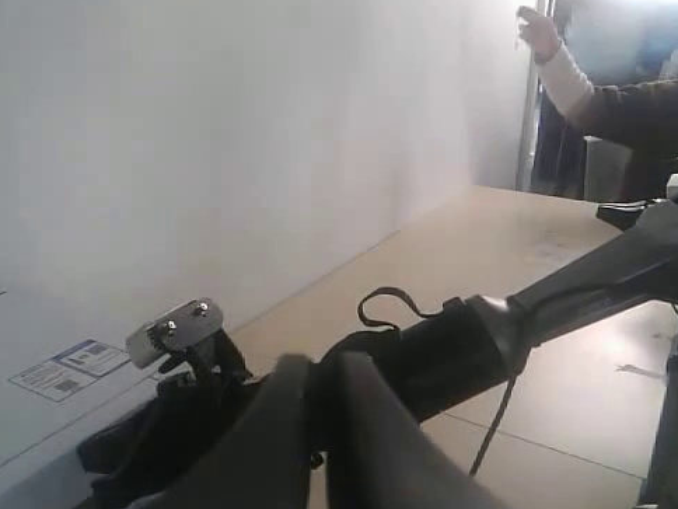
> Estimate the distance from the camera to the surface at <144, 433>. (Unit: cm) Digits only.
49.6
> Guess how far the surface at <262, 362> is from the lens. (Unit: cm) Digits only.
111.9
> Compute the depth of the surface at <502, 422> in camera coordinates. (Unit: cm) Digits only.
98.4
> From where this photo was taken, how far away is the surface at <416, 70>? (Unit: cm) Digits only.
159.1
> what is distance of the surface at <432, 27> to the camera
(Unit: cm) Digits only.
162.1
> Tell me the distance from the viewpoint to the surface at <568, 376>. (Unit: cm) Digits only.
110.4
